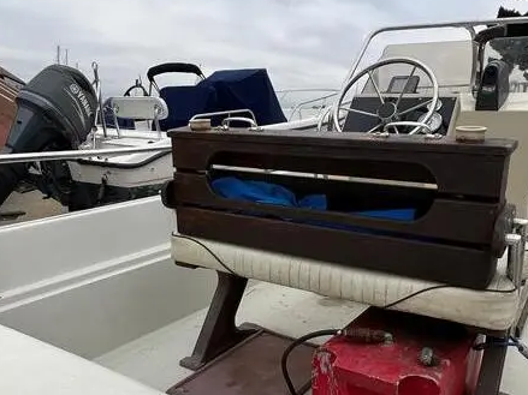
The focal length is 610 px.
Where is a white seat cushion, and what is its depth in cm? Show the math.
Position in the image: (362, 281)
Edges: (171, 252), (521, 310)
Apparent size = √((521 - 171)² + (310 - 252)²) = 355 px
Real size ≈ 90.8 cm
Depth = focal length × real size / apparent size = 610 × 90.8 / 355 = 156.0 cm
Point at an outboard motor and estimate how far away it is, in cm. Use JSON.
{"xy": [43, 131], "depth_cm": 274.9}
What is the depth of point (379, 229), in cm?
154.3
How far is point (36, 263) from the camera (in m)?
2.06
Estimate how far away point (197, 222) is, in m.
1.83
